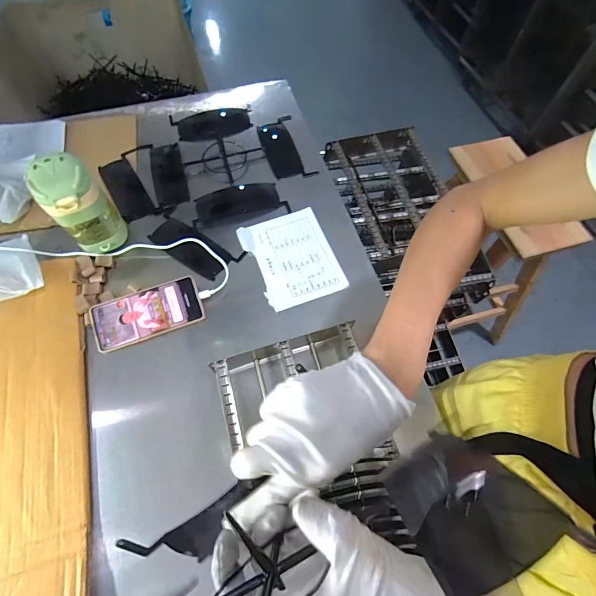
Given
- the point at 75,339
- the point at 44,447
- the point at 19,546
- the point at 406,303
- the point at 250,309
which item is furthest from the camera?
the point at 250,309

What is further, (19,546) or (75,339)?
(75,339)

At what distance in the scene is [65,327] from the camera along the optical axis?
0.522 meters

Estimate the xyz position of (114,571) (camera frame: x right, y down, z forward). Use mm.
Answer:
(-212, 317, 402)

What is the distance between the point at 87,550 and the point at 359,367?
410 millimetres

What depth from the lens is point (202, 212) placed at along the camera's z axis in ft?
2.383

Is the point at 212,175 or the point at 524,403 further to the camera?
the point at 212,175

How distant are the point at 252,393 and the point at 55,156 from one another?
429 millimetres

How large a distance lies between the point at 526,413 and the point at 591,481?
0.274 feet

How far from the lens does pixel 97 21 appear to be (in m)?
1.624

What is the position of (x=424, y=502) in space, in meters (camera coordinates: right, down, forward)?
(0.084, 0.136, 0.230)

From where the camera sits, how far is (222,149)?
682 millimetres

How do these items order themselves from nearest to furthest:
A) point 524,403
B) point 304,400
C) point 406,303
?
point 304,400 < point 406,303 < point 524,403

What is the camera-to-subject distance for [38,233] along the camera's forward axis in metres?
0.615

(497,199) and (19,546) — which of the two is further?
(19,546)

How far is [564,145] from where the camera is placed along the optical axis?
0.925 feet

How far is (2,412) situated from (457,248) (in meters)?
0.615

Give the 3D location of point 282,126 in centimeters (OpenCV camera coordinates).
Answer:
(-3.3, -37.3, 75.4)

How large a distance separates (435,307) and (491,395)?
0.191m

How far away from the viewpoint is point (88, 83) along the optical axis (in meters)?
1.572

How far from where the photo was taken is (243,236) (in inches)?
23.79

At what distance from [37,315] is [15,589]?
33.9 centimetres

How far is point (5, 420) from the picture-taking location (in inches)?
18.84
